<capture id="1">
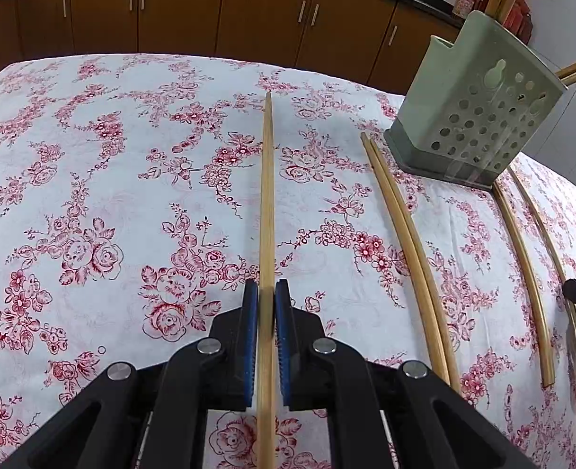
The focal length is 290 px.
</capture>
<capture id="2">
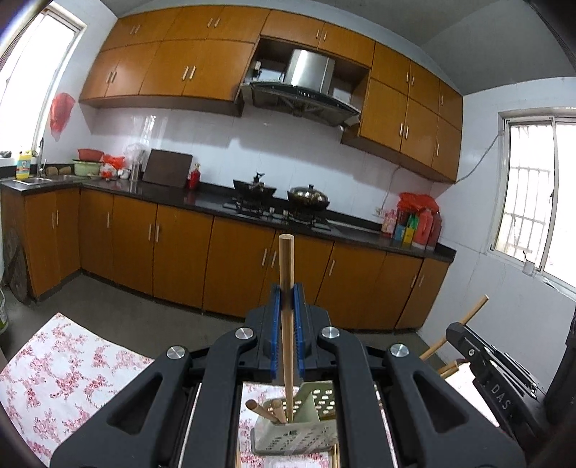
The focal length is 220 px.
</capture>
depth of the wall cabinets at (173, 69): 115.7cm.
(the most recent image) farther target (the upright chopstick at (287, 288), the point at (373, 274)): The point at (373, 274).
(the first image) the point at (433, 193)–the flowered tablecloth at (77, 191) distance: 25.6cm.
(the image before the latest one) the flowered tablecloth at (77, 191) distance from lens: 13.7cm.
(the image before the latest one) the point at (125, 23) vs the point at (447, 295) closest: The point at (447, 295).
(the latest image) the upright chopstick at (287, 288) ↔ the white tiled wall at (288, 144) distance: 182.7cm.
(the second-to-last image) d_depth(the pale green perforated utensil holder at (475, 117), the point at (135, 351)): 7.7cm.
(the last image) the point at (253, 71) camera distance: 146.0cm.
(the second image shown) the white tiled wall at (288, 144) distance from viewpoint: 176.5cm.
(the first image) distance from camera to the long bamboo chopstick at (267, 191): 16.8cm.
